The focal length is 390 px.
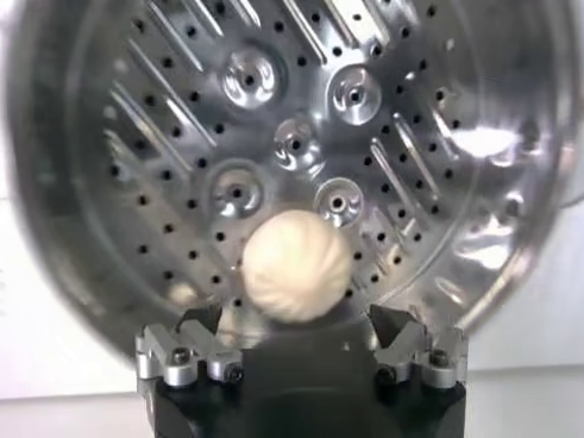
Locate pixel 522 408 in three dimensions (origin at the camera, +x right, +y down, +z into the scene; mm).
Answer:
(282, 232, 482)

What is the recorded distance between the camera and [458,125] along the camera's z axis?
0.947 ft

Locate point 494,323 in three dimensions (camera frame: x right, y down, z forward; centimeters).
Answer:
(27.8, 14.3, 54.3)

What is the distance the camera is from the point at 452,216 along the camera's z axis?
29.8 cm

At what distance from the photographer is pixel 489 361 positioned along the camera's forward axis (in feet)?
1.83

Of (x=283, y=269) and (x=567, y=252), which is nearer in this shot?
(x=283, y=269)

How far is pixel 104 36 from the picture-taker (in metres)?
0.21

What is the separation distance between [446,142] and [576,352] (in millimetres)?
510

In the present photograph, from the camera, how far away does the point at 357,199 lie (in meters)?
0.28

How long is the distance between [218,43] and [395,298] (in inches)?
8.43

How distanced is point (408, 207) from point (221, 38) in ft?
0.58

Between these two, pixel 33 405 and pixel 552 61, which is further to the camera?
pixel 33 405

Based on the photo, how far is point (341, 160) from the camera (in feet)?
0.90

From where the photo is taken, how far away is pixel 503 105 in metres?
0.27

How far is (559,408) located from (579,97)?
43.8 cm

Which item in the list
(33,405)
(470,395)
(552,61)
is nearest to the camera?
(552,61)

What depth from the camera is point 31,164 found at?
16.8cm

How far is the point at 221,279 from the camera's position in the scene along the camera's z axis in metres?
0.27

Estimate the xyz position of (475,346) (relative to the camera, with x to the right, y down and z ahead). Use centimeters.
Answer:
(25.3, 17.7, 54.6)

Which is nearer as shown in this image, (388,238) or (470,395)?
(388,238)

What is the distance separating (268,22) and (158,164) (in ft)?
0.37

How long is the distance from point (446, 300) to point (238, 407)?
0.18 m

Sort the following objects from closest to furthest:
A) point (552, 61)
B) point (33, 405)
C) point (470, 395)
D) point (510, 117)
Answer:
point (552, 61)
point (510, 117)
point (33, 405)
point (470, 395)
